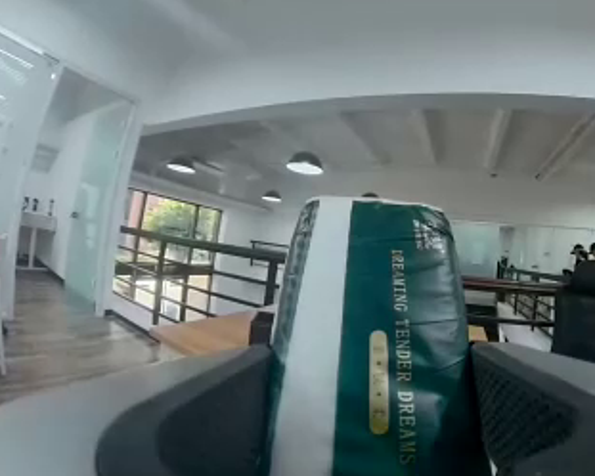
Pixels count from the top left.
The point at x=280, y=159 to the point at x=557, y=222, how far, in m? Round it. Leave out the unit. 6.9
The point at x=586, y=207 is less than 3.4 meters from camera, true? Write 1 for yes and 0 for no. 0
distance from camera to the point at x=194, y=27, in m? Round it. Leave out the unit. 3.2
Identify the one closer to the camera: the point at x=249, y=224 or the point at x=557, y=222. point at x=557, y=222
